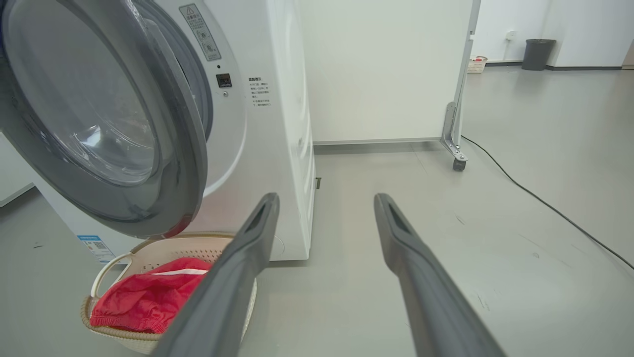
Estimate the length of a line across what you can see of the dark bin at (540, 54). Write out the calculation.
True size ≈ 22.5 cm
Edge pixels: (525, 52), (549, 56)
Size in pixels = √((549 − 525)² + (56 − 52)²) = 24 px
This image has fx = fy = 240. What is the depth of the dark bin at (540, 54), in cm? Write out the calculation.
Depth = focal length × true size ÷ size in pixels = 240 × 22.5 ÷ 24 = 225.0 cm
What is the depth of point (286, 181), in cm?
47.1
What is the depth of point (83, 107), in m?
0.432
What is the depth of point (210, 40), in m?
0.357
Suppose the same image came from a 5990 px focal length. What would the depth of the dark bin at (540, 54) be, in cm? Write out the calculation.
Depth = focal length × true size ÷ size in pixels = 5990 × 22.5 ÷ 24 = 5615.6 cm
